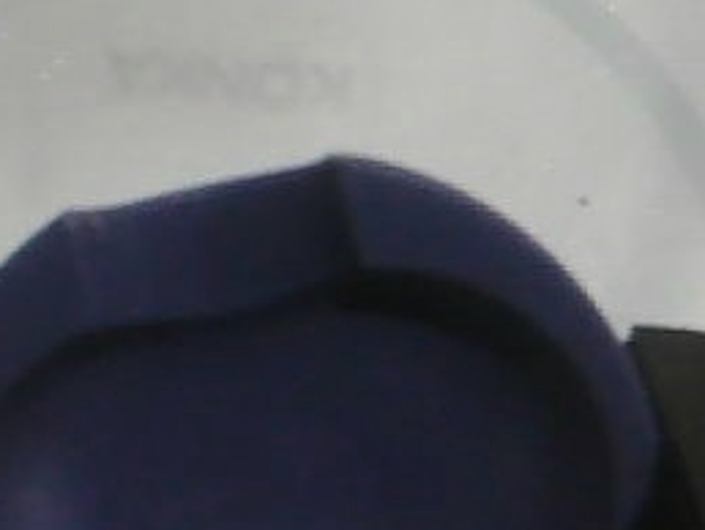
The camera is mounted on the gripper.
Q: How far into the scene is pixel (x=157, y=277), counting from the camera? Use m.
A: 0.089m.
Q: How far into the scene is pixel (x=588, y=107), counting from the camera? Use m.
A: 0.193m.
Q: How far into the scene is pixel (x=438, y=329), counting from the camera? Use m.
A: 0.092m.
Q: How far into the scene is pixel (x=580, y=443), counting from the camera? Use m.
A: 0.095m.
